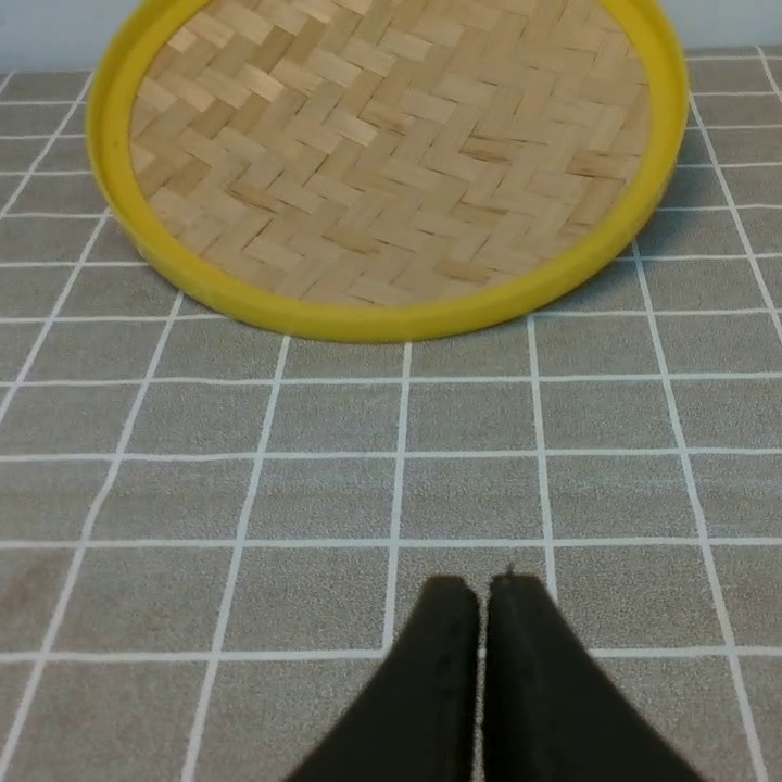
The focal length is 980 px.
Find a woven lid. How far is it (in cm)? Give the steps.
Pixel: (386, 153)
Opposite edges: (95, 171), (671, 171)
Apparent span = 671 − 95 = 576 px
Actual span ≈ 23.6 cm
Distance = focal length × actual span ÷ apparent span = 980 × 23.6 ÷ 576 = 40.2 cm
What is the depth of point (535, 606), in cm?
10.5
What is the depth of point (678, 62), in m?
0.43
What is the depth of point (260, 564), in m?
0.29
